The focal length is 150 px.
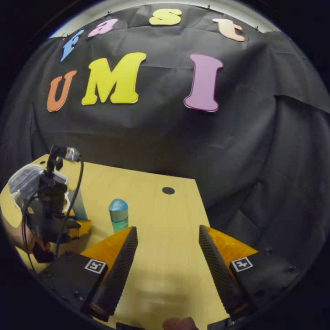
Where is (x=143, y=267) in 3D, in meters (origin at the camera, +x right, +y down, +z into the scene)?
(-0.050, 0.267, 0.269)

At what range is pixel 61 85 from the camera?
65.2cm

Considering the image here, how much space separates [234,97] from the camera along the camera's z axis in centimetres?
64.0

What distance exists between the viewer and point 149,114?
0.676m

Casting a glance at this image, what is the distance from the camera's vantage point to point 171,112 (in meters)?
0.669

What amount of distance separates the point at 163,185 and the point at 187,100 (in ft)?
1.521

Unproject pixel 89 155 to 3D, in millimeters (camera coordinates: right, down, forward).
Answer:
(-438, -71, 797)

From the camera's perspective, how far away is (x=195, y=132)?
70.5cm

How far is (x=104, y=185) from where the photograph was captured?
615mm

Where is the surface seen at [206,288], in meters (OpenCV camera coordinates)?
(0.095, 0.310, 0.213)

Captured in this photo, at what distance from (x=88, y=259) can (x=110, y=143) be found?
2.481 feet

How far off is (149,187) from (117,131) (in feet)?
1.187

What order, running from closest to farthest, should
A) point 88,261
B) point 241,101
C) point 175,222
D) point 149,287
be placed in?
point 88,261 → point 149,287 → point 175,222 → point 241,101

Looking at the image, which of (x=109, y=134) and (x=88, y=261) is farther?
(x=109, y=134)

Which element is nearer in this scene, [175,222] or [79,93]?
[175,222]

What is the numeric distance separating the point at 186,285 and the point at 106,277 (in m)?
0.298

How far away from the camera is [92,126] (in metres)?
0.733

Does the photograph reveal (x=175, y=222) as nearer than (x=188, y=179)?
Yes

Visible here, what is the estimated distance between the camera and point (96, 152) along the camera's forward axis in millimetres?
784

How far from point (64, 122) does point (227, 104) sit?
0.926m

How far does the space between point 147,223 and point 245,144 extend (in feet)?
2.156

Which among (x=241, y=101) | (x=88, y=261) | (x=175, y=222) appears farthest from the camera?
(x=241, y=101)

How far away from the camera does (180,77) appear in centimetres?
59.4
